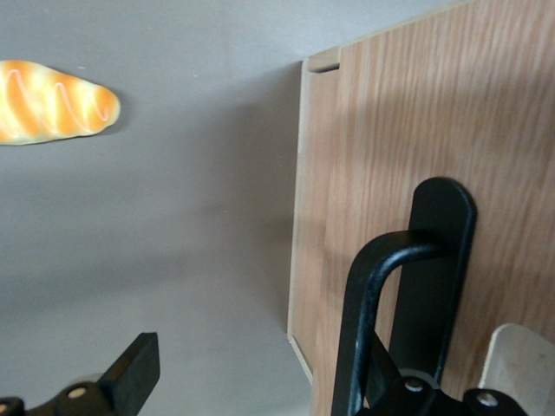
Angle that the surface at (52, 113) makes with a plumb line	78°
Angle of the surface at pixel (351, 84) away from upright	1°
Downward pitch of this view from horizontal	66°
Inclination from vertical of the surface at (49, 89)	71°
